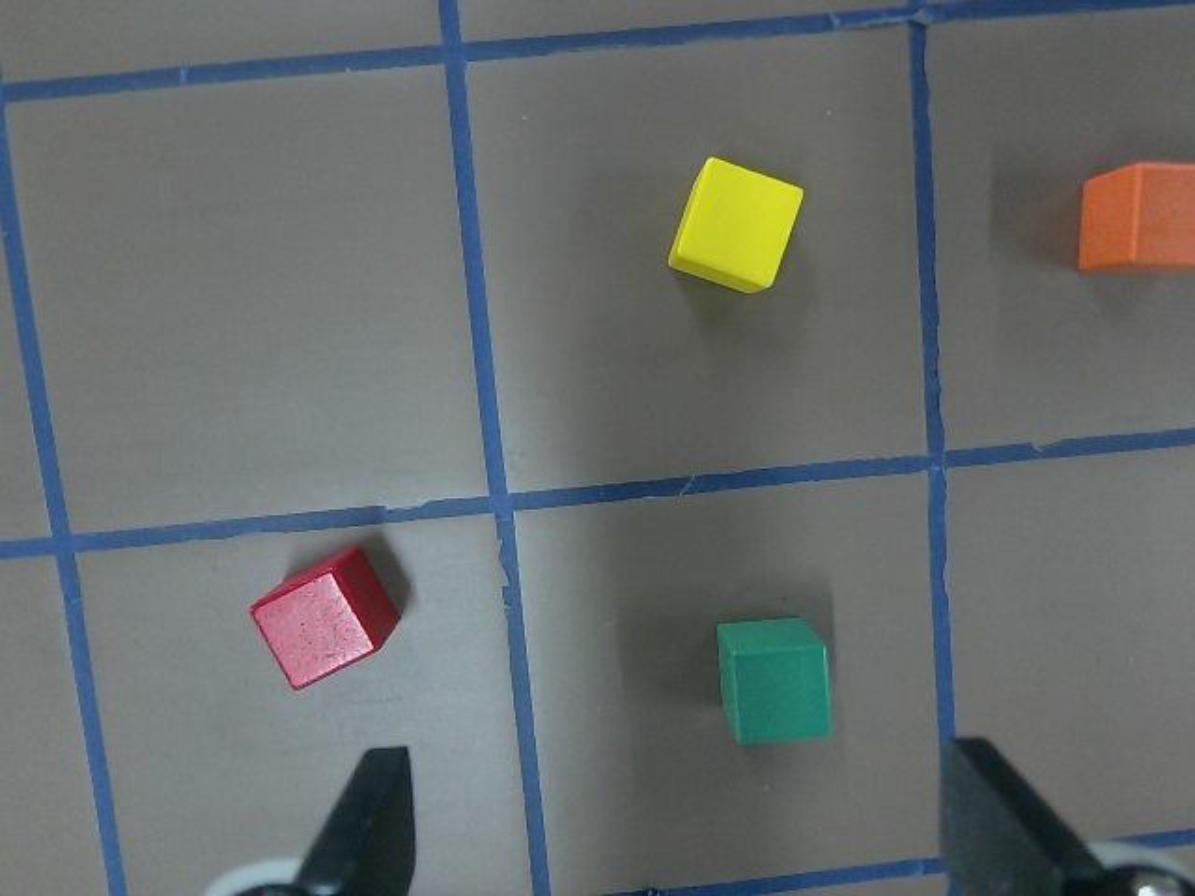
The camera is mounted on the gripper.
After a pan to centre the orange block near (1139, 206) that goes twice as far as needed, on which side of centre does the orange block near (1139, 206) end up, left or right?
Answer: left
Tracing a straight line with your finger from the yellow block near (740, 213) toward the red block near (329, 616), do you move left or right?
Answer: left
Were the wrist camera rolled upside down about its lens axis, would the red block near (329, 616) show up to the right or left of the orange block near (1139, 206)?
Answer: right
